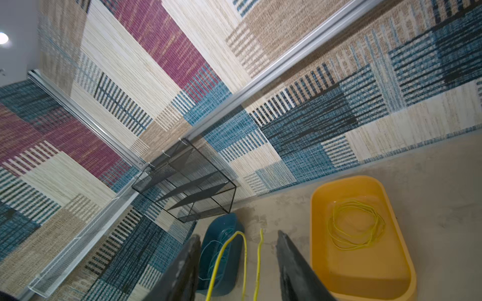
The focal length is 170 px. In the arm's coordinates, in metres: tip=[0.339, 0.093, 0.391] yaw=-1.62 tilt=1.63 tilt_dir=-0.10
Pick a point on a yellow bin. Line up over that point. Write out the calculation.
Yellow bin: at (370, 273)
Going straight down, the gripper lands: below the image
Error right in the image ≈ 0.050 m
Error up in the image ≈ 0.152 m
Image right, in the arm's axes = (cos(yaw), sin(yaw)) = (cos(-1.62), sin(-1.62)) = (-0.049, -0.999)
Image up, in the arm's axes = (-sin(yaw), cos(yaw)) = (0.999, -0.049)
Move = error right · image right + error up · image up = 0.050 · (-0.049, -0.999) + 0.152 · (0.999, -0.049) = (0.149, -0.057) m
Target = tip + move = (0.339, 0.093) + (0.149, -0.057) = (0.488, 0.036) m
Length of the move = √(0.149² + (-0.057)²) = 0.160 m
Lined up to begin with (within 0.02 m)? 0.160 ≥ 0.02, so no
